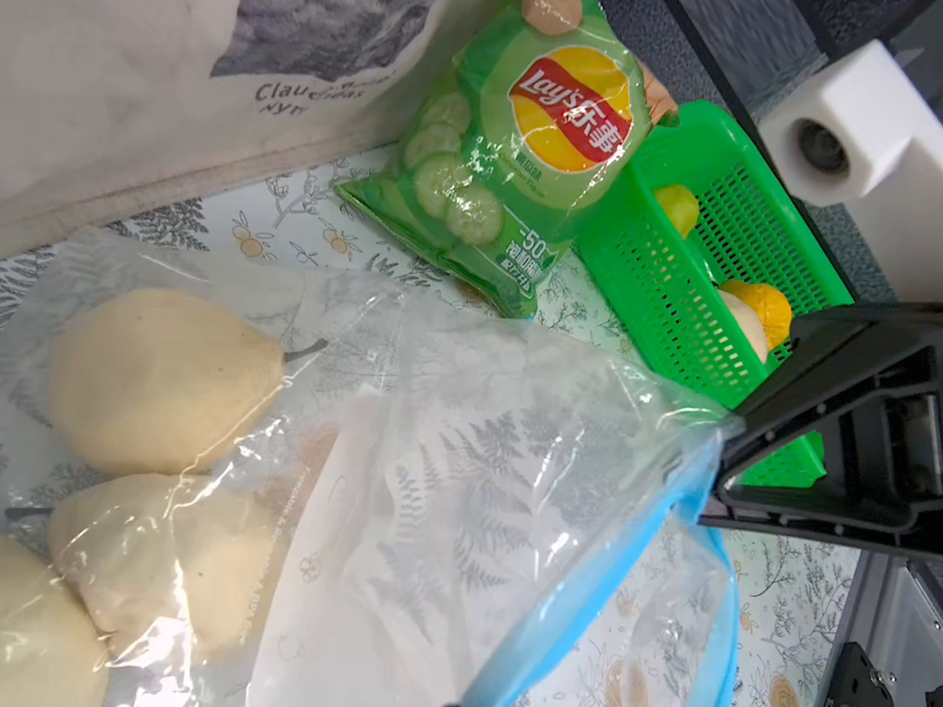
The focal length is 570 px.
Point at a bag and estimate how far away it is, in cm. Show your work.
Pixel: (534, 120)
Edges: (450, 62), (615, 176)
Span in pixels = sqrt((615 - 450)^2 + (176 - 62)^2) = 201 px
Actual span: about 12.8 cm
Depth = focal length * actual span / span in pixels = 570 * 12.8 / 201 = 36.3 cm
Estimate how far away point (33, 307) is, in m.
0.26
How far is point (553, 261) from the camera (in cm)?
38.9
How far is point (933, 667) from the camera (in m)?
0.61
